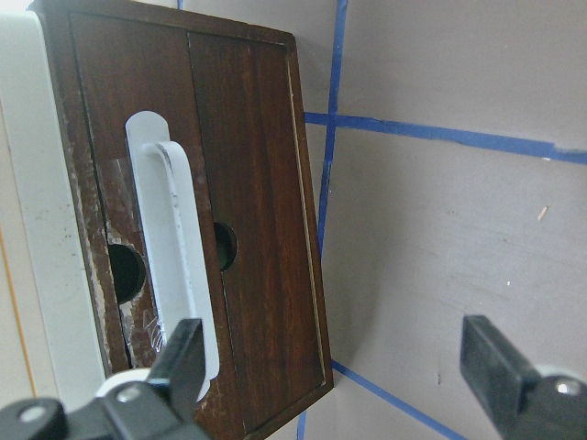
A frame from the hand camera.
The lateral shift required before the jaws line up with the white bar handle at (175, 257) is 9.6 cm to the left.
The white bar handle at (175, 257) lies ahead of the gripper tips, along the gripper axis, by 11.9 cm.
